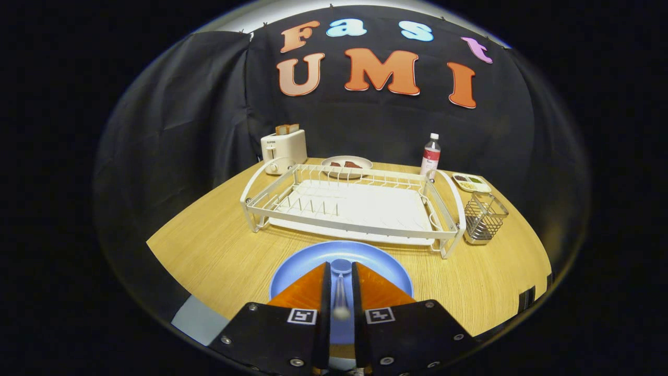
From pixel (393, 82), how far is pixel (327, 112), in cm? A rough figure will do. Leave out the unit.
37
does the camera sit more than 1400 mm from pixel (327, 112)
No
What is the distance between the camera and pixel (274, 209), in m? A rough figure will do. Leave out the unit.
0.39
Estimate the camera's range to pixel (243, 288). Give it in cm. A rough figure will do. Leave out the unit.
20
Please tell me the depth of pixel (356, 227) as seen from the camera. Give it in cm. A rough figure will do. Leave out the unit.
27
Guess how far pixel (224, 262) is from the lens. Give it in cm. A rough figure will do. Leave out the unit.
25
